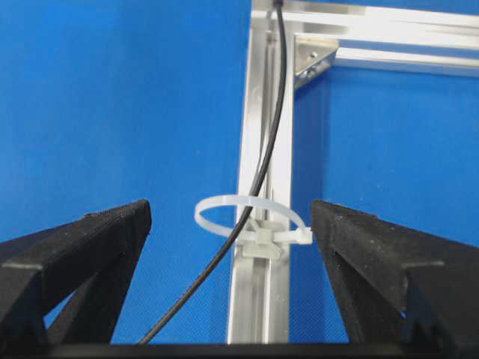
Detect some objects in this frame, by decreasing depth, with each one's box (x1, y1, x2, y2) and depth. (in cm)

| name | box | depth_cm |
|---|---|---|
| metal corner bracket | [228, 0, 479, 343] | 31.0 |
| white plastic cable mount | [195, 194, 312, 260] | 23.9 |

